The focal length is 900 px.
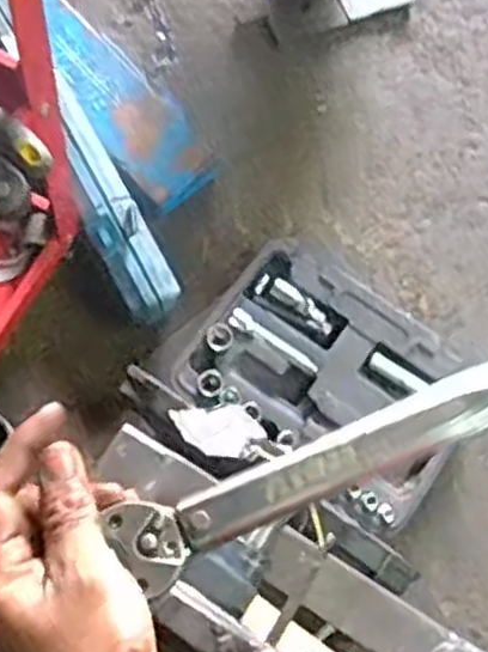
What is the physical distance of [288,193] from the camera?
1.25 meters

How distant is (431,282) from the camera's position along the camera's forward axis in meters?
1.23

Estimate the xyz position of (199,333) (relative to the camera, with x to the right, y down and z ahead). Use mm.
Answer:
(-56, 9, 1113)

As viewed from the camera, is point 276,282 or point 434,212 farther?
point 434,212

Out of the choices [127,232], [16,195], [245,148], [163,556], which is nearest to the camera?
[163,556]

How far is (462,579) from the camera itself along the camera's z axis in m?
1.14

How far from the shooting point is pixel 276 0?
4.340 feet

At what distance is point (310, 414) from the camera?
3.612 ft

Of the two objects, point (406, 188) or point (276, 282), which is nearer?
point (276, 282)

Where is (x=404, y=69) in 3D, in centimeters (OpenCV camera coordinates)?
(23.6, -37.6, 132.5)

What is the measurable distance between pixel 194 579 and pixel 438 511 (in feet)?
2.38

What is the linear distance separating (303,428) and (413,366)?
0.16 meters

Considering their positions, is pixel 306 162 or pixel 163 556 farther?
pixel 306 162

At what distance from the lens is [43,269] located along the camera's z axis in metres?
1.08

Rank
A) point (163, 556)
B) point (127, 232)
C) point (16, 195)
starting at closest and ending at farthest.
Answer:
point (163, 556)
point (16, 195)
point (127, 232)

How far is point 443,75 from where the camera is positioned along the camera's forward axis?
1334mm

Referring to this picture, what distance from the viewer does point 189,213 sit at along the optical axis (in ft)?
3.98

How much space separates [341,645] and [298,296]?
0.50 meters

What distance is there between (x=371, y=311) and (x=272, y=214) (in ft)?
0.69

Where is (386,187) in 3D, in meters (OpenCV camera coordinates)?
(0.200, -0.195, 1.268)

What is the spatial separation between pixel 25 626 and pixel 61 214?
778 mm

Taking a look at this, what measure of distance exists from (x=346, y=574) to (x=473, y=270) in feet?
1.98

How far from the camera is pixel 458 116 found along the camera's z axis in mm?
1315
